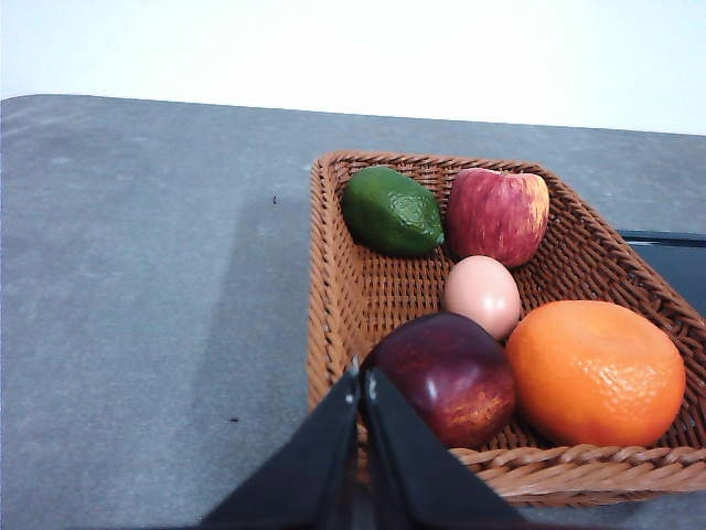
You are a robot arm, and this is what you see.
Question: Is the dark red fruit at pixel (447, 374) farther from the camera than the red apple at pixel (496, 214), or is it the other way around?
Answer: red apple

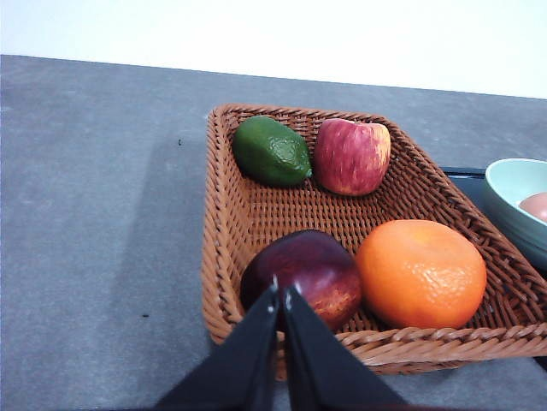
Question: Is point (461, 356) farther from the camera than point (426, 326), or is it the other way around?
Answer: point (426, 326)

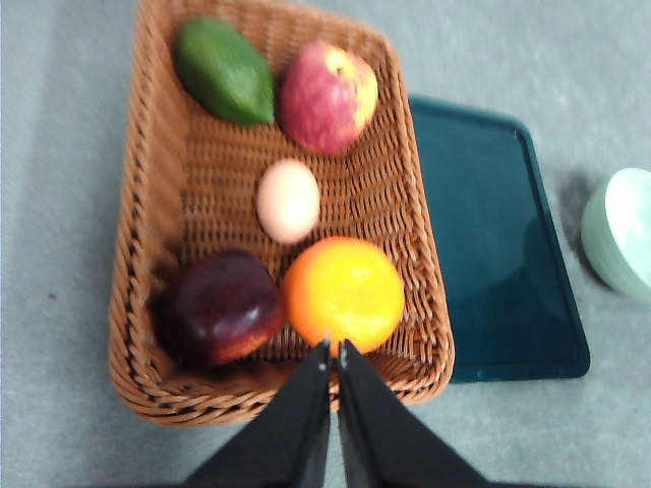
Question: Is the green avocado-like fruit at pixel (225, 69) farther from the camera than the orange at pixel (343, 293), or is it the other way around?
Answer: green avocado-like fruit

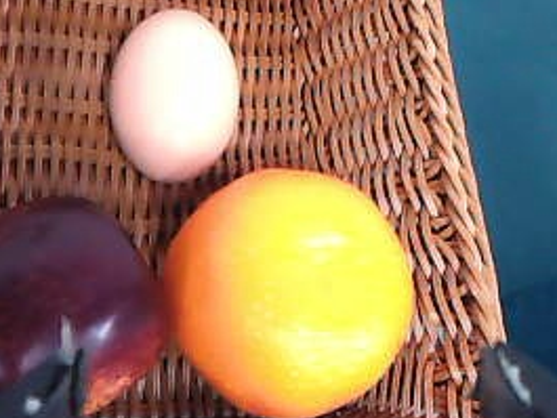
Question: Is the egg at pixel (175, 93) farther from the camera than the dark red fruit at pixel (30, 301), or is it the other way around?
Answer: egg

